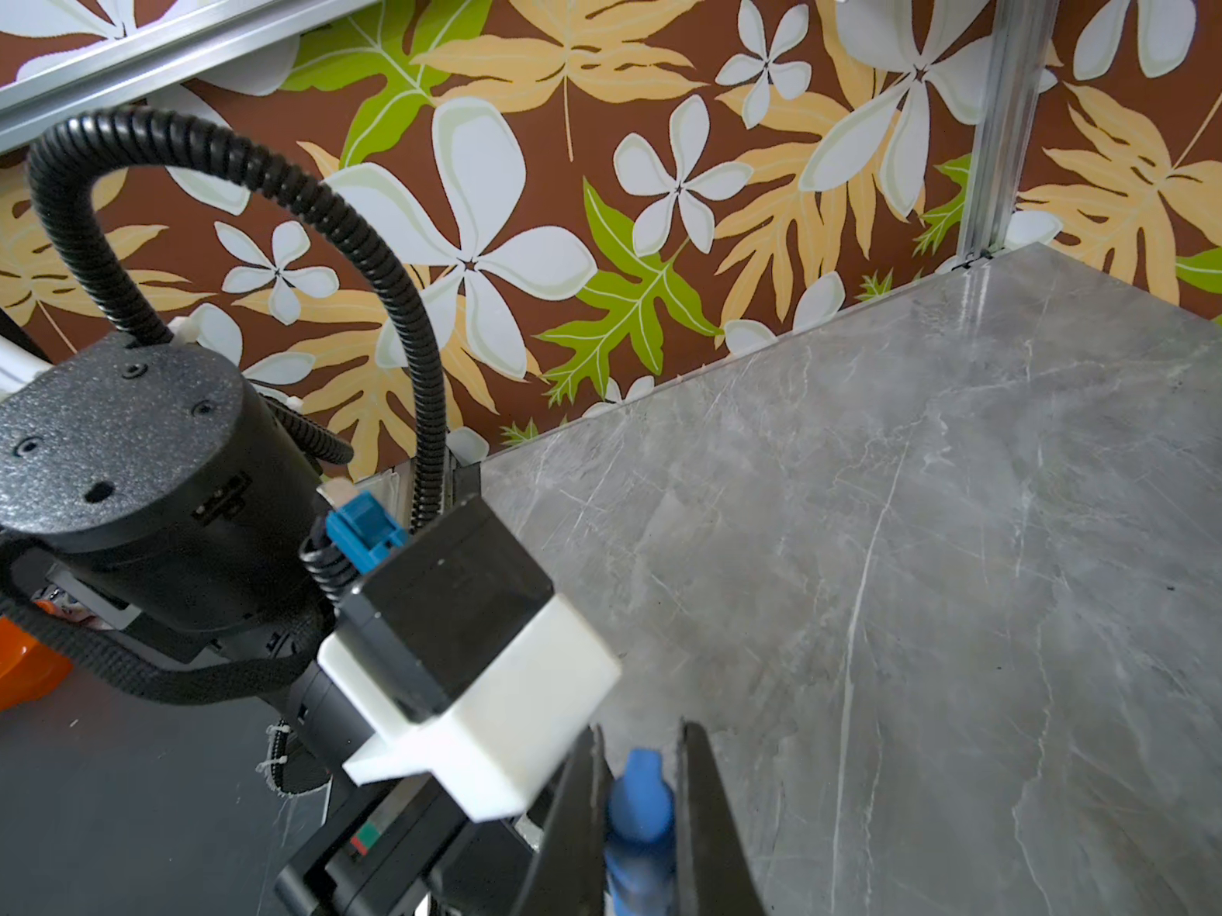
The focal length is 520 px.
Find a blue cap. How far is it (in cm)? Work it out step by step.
Location: (638, 796)
Edge pixels: (640, 749), (640, 843)
Size in the image = 843 - 749 = 94 px
Physical size ≈ 1.4 cm
Depth = focal length × physical size / size in the image = 520 × 1.4 / 94 = 7.7 cm
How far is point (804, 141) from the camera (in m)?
0.555
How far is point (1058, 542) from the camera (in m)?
0.377
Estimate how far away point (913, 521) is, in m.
0.421
